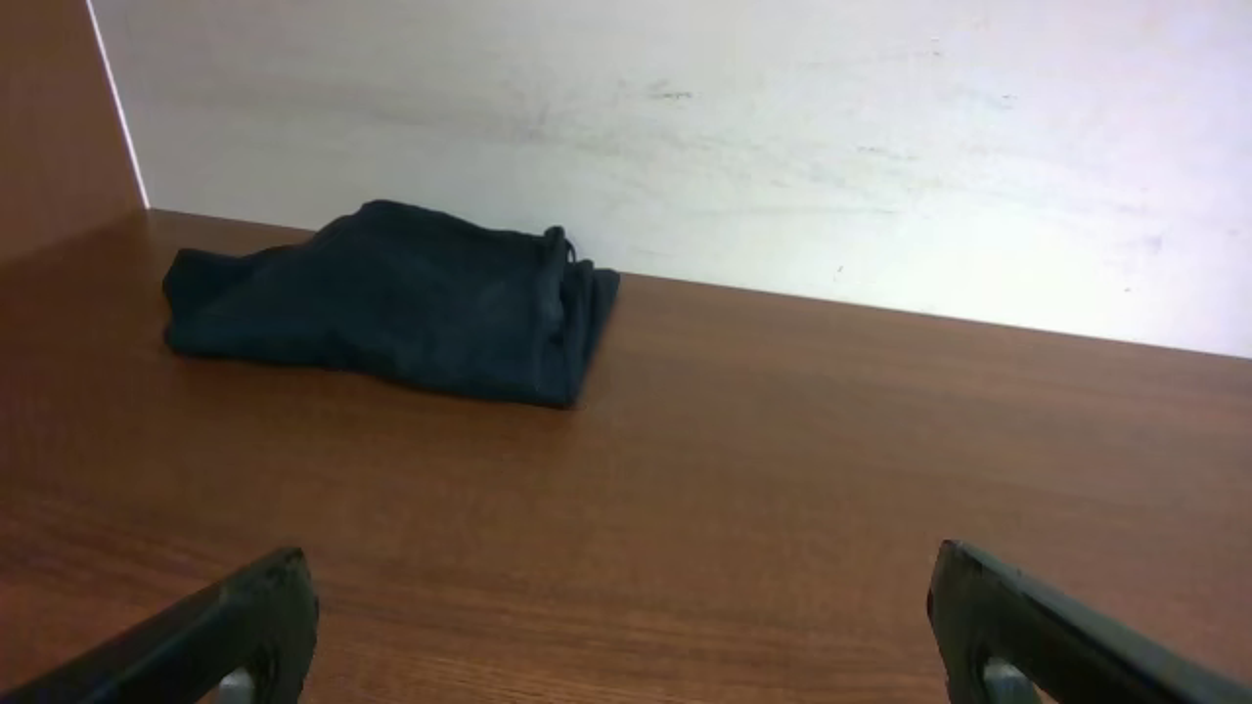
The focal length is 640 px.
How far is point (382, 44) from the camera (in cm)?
55.6
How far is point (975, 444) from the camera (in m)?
0.439
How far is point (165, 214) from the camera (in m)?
0.649
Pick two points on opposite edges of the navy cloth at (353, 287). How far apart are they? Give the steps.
Actual span ≈ 34.3 cm
Endpoints: (174, 261), (602, 324)
Span in the image = √((602 − 174)² + (324 − 261)²) = 433 px
